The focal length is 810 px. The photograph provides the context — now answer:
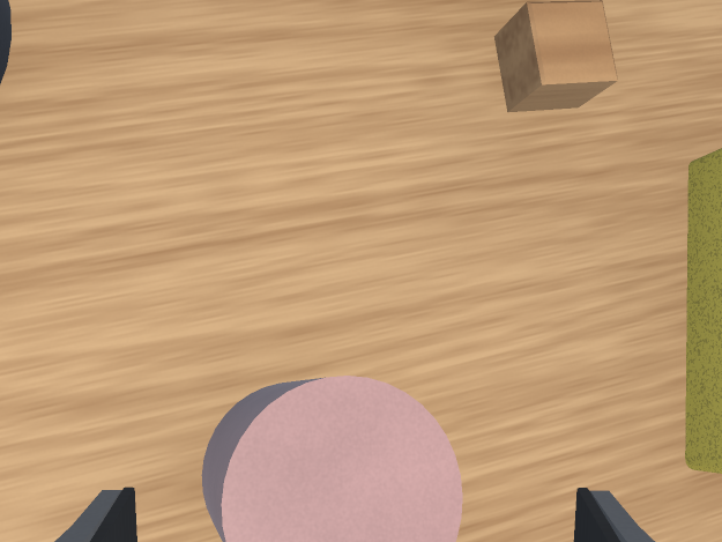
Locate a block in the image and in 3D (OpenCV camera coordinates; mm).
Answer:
(555, 56), at (53, -59, 219)

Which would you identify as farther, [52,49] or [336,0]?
[336,0]

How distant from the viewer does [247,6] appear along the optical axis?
22.4 cm

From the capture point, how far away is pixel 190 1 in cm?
22.0

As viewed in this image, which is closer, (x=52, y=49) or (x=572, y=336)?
(x=52, y=49)

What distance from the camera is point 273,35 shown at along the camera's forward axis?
0.738 ft

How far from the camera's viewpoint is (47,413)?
0.642 feet

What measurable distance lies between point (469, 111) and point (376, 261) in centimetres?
5.4

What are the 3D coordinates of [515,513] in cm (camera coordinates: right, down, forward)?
(4.3, 6.7, 22.1)

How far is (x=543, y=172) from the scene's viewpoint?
0.786ft

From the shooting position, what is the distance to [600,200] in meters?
0.24

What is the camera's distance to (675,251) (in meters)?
0.25

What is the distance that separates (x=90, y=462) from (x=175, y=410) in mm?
23

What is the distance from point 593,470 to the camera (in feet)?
0.75

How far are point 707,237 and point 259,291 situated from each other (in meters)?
0.13

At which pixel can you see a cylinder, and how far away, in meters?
(332, 468), 0.152 meters

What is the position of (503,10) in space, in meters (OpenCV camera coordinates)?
(0.043, -0.079, 0.245)

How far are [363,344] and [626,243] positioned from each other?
0.290 ft
